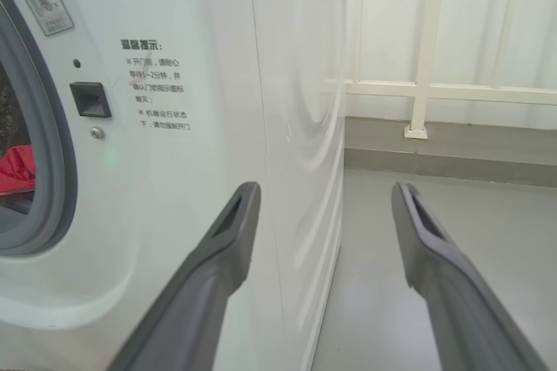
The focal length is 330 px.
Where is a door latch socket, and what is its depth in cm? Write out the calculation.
Pixel: (89, 97)
Edge pixels: (85, 82), (95, 117)
Apparent size = sqrt((95 - 85)^2 + (117 - 82)^2) = 36 px
Real size ≈ 2.2 cm
Depth = focal length * real size / apparent size = 330 * 2.2 / 36 = 20.2 cm
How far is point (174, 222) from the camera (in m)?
0.198
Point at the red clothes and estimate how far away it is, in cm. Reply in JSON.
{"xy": [13, 172], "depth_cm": 34.7}
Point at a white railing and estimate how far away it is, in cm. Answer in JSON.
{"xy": [424, 91], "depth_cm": 96.8}
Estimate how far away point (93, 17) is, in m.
0.152
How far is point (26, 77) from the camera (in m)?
0.199
